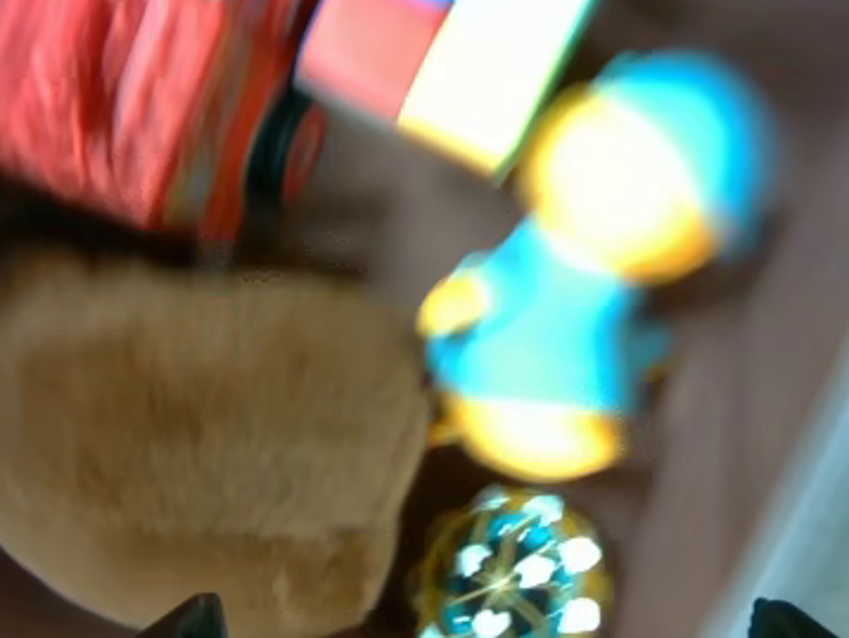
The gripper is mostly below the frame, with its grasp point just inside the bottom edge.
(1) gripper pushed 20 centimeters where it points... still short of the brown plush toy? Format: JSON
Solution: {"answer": false}
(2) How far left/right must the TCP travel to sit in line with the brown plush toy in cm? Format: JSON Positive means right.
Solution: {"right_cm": -5.9}
